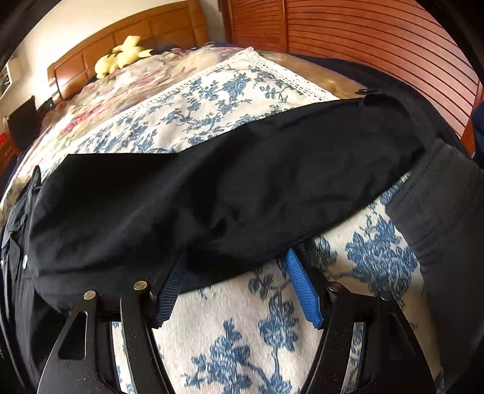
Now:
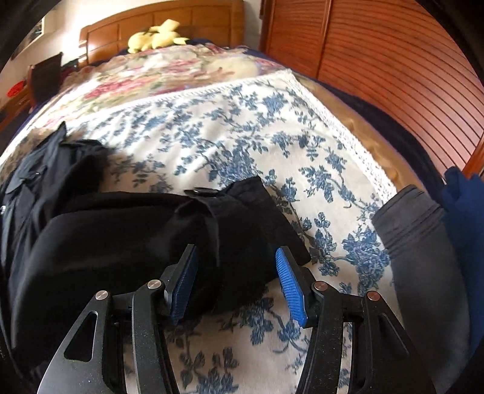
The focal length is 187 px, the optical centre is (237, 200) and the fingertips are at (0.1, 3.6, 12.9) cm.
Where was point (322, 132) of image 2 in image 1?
[296, 102]
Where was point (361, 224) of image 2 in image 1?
[371, 213]
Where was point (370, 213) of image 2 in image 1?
[383, 200]
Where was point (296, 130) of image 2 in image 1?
[264, 108]
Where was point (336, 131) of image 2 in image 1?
[314, 96]
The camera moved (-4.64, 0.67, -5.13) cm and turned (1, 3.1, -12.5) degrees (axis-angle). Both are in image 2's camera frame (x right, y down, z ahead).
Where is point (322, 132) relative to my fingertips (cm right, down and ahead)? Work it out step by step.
In image 1: (296, 102)
Lens distortion: too large to triangulate
Estimated depth ≈ 25.6 cm
Right of the camera ≈ 13.2 cm
Down from the camera ≈ -10.7 cm
From the fingertips = (right, down, depth) - fingertips = (13.2, -10.7, 25.6) - (0.1, 3.6, 12.9) = (13.1, -14.3, 12.7) cm
Would the fingertips close on that exact spot? no
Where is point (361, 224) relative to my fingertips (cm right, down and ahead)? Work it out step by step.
In image 1: (371, 213)
Lens distortion: too large to triangulate
Estimated depth ≈ 16.5 cm
Right of the camera ≈ 13.2 cm
Down from the camera ≈ 2.5 cm
From the fingertips = (right, down, depth) - fingertips = (13.2, 2.5, 16.5) - (0.1, 3.6, 12.9) = (13.1, -1.1, 3.6) cm
Would the fingertips close on that exact spot? no
